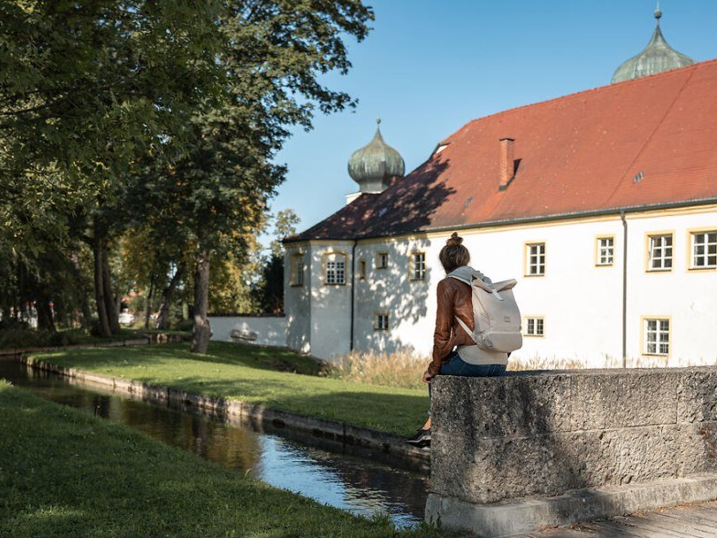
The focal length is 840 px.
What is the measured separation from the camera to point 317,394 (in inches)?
721

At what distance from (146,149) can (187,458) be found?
407cm

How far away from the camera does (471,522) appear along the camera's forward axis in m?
5.96

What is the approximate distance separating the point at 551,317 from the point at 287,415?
16.6 meters

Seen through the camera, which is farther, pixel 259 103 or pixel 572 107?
pixel 572 107

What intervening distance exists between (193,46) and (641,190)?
22.3m

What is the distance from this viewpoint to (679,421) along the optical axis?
7.28 metres

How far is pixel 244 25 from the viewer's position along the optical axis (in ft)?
94.5

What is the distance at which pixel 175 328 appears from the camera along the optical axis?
194ft

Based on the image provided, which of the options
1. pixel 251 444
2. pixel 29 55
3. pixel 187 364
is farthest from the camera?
pixel 187 364

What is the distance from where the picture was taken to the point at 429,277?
35269mm

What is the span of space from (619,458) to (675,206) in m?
20.9

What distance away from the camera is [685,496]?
705cm

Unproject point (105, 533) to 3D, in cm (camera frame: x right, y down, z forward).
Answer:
(-192, 201, 632)

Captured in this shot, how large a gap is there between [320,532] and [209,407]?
453 inches

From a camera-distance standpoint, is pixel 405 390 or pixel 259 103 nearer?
pixel 405 390

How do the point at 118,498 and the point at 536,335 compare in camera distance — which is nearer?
the point at 118,498

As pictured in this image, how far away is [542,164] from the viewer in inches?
1291

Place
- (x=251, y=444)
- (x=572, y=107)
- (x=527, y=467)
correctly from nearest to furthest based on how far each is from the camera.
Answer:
(x=527, y=467), (x=251, y=444), (x=572, y=107)

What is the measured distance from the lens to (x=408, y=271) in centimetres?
3636

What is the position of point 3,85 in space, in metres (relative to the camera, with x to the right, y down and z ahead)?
(-3.54, -1.83, 8.30)

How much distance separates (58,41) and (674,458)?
648cm

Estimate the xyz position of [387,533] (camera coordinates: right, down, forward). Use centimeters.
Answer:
(21, 197, 624)
